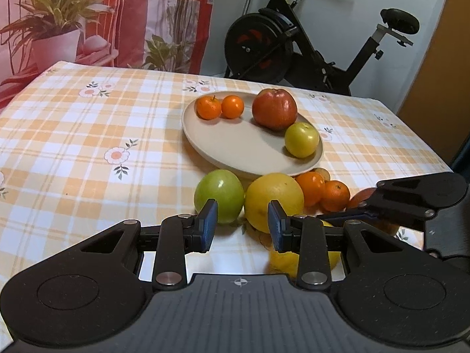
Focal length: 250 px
Operator: A scan reads the image's pixels row by row starting from the bottom. Which does it reach first, the green apple located at x=221, y=186 or the red apple located at x=275, y=110?
Robot: The green apple
Operator: Suppose the image is a map with north at the bottom. Is the green apple located at x=221, y=186 north of the red apple located at x=275, y=110?
Robot: Yes
